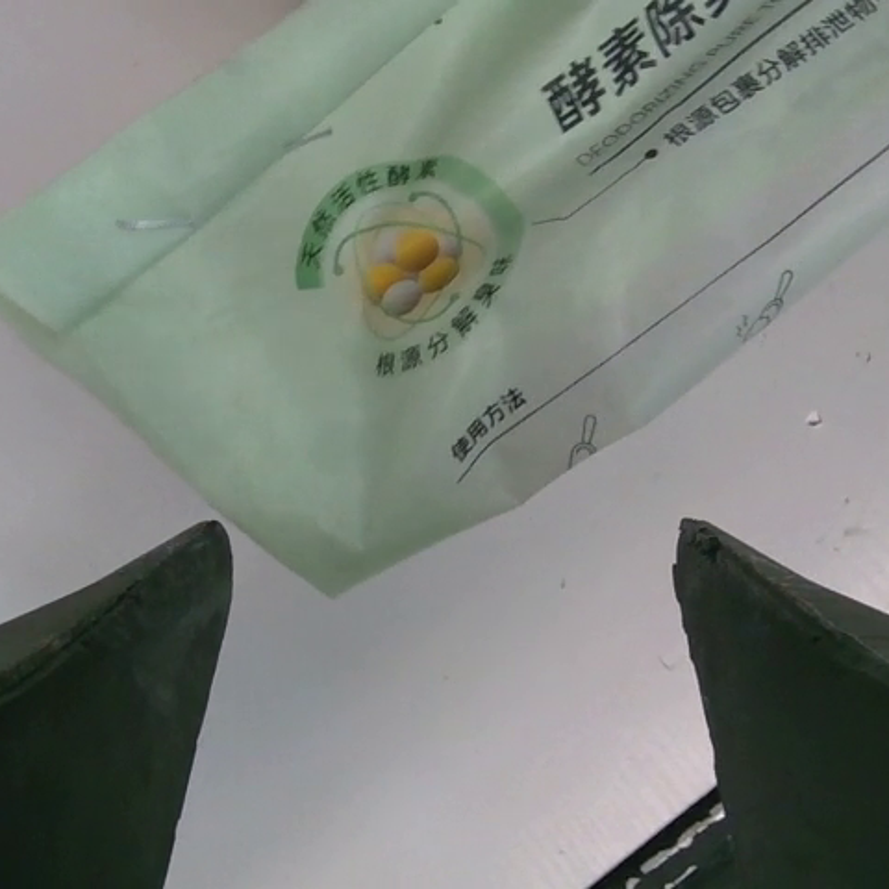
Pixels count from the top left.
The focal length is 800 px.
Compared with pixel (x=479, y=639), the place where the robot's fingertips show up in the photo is higher.
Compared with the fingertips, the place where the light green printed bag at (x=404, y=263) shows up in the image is higher.
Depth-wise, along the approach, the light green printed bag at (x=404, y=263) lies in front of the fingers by 4 cm.
